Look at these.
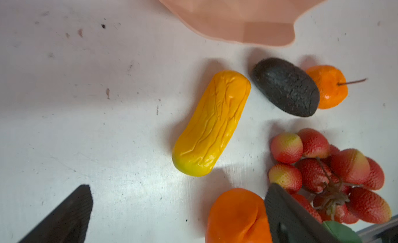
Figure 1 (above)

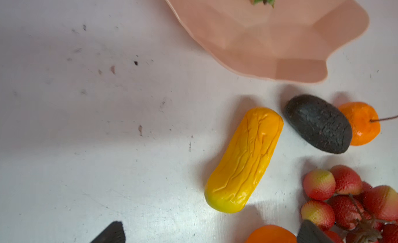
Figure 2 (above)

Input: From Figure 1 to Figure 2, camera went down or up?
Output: up
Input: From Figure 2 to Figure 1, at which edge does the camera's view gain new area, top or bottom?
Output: bottom
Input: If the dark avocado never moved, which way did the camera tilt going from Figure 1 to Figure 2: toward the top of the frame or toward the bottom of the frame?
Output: toward the top of the frame
